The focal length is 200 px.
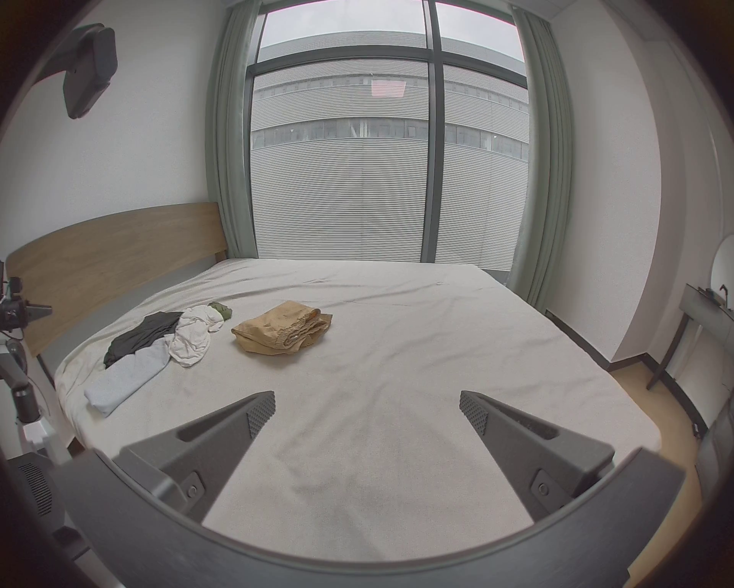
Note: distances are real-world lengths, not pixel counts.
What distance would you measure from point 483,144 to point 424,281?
1100 millimetres

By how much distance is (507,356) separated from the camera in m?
0.471

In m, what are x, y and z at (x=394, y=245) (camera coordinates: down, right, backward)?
(-0.378, 0.216, -1.475)

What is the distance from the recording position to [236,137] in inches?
39.77

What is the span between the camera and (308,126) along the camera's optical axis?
3.776 ft

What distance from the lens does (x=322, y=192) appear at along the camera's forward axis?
134.1 cm

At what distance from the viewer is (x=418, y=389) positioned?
0.395m

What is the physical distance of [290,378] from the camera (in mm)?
423

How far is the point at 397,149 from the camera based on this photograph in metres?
1.210

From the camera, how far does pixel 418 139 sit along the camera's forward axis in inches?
46.18

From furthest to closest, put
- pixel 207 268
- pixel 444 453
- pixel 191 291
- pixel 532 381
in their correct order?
pixel 207 268 > pixel 191 291 > pixel 532 381 > pixel 444 453

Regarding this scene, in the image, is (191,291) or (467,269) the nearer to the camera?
(191,291)

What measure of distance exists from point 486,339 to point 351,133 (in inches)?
59.26

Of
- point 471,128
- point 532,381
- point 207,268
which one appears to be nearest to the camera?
point 532,381

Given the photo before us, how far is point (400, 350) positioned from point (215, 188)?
1695 mm

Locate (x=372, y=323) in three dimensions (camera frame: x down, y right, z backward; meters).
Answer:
(0.093, 0.021, -0.638)

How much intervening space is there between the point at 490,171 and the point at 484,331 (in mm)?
1217

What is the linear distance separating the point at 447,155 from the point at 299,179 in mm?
1067

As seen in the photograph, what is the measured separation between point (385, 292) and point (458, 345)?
406mm

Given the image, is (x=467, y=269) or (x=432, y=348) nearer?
(x=432, y=348)

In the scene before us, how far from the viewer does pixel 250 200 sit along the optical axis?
1.348 meters

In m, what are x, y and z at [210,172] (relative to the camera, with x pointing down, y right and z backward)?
(-0.930, -1.190, -1.116)

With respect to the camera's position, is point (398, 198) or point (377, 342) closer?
point (377, 342)
